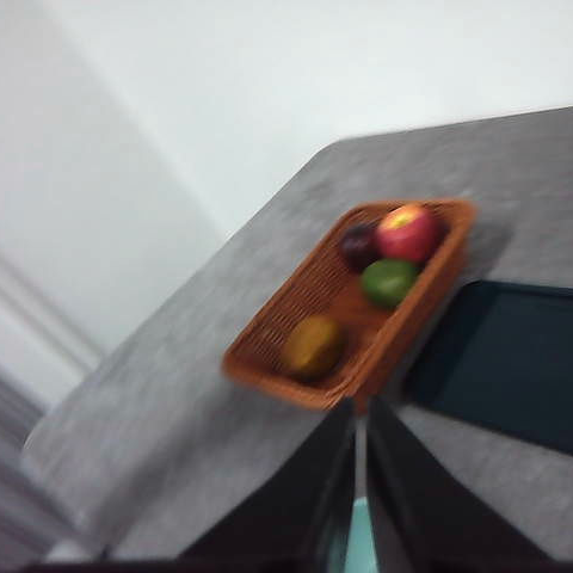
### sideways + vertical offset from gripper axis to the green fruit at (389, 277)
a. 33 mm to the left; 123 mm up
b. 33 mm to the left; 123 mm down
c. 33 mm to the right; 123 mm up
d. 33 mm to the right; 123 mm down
d. 33 mm to the right; 123 mm down

